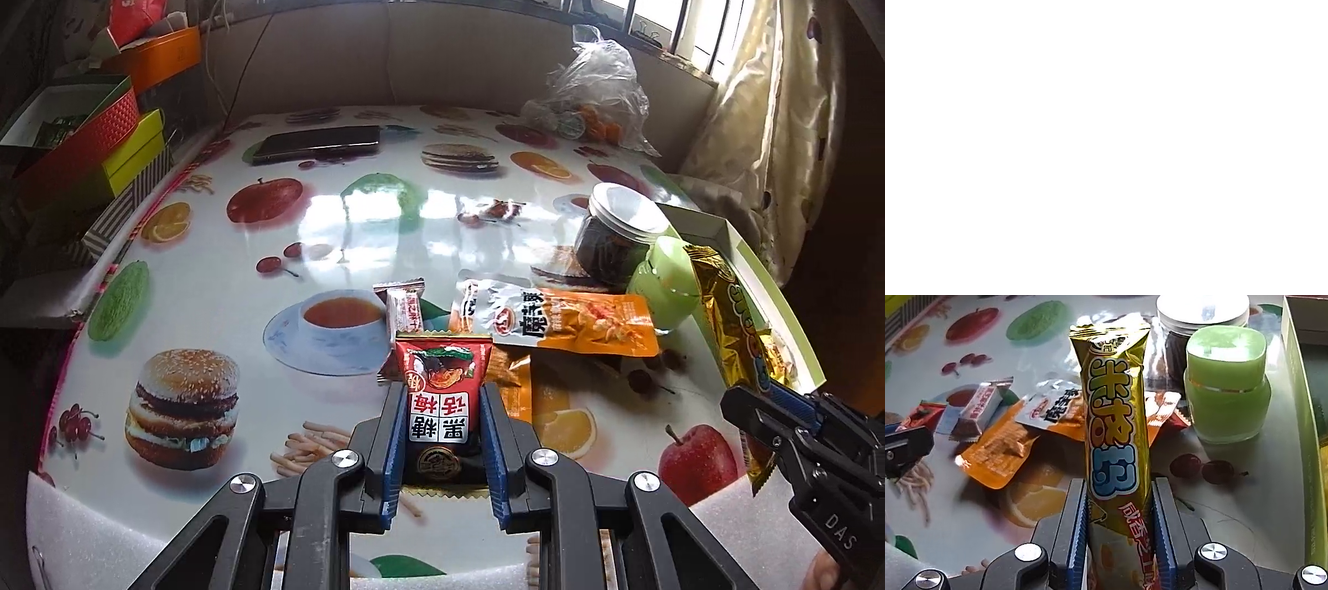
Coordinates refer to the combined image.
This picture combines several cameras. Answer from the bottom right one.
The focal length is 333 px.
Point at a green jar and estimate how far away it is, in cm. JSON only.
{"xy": [1225, 386], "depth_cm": 17.8}
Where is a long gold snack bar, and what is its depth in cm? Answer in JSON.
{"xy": [1117, 445], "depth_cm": 11.3}
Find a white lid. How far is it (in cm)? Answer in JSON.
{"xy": [1203, 302], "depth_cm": 23.1}
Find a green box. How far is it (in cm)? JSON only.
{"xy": [1301, 413], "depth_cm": 19.7}
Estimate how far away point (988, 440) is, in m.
0.247
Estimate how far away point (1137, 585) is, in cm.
9.5
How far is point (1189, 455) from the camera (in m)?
0.210
